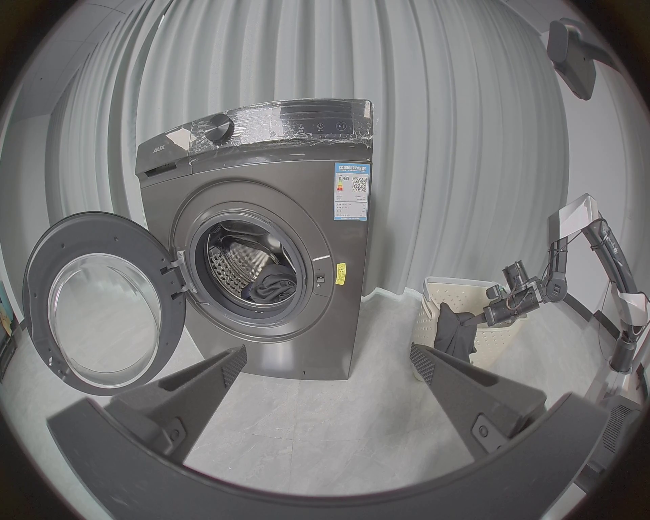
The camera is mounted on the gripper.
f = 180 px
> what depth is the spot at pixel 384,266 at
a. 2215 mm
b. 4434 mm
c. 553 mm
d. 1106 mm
d
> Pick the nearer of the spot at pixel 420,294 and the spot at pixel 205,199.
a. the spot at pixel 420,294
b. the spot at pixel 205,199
b
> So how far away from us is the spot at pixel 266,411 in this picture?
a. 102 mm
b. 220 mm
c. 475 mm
c
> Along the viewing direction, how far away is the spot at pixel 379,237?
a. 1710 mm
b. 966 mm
b
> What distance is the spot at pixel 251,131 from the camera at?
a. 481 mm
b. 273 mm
b
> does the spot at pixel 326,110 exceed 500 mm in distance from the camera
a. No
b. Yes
a
